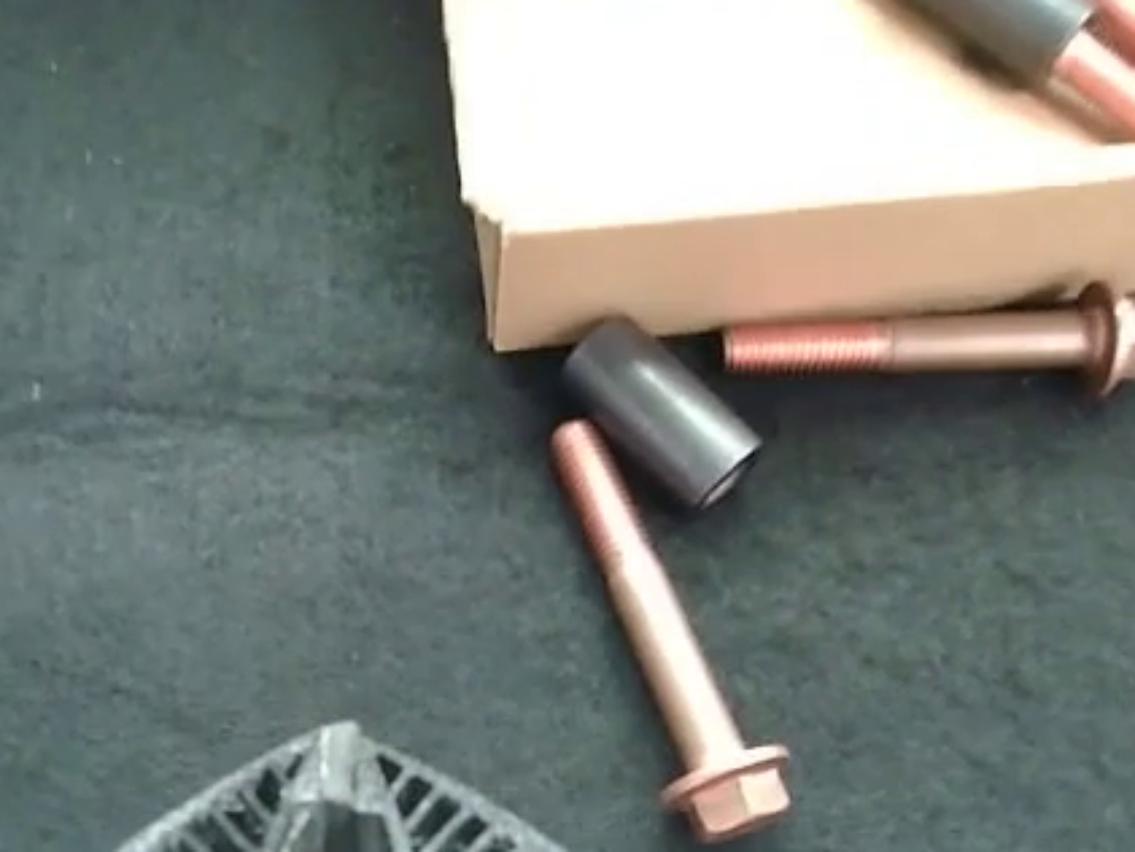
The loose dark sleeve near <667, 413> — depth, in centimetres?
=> Around 22 centimetres
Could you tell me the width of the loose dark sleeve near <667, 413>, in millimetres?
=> Around 19 millimetres
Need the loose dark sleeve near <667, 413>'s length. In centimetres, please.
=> Around 4 centimetres
